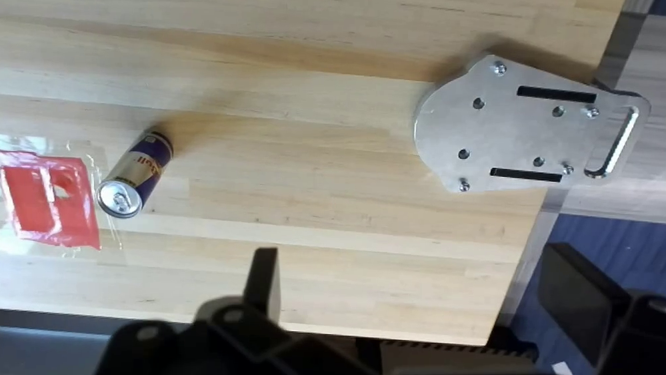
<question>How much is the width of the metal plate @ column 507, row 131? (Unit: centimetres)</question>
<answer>15.6 cm</answer>
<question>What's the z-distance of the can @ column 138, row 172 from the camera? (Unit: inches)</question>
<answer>21.4 in</answer>
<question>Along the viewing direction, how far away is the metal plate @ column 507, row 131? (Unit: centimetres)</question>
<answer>61.8 cm</answer>
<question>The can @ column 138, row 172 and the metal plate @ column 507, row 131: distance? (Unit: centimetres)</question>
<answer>44.9 cm</answer>
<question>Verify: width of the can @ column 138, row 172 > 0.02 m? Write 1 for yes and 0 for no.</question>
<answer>1</answer>
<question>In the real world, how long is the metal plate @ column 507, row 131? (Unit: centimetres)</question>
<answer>28.7 cm</answer>
